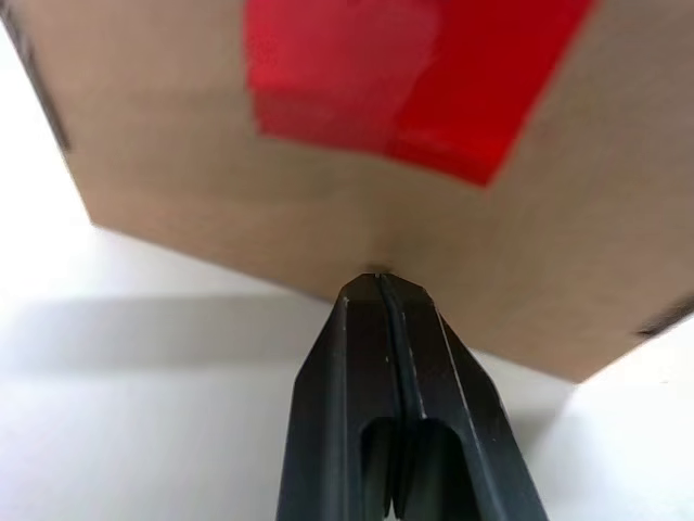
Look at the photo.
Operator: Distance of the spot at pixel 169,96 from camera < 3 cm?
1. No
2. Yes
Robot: 1.
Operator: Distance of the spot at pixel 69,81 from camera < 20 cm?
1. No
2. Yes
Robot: 2.
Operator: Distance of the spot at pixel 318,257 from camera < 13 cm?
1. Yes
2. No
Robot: 1.
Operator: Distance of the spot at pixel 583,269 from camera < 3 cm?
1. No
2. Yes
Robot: 1.
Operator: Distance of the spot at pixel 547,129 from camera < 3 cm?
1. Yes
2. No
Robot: 2.
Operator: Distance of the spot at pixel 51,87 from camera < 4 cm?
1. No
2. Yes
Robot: 1.
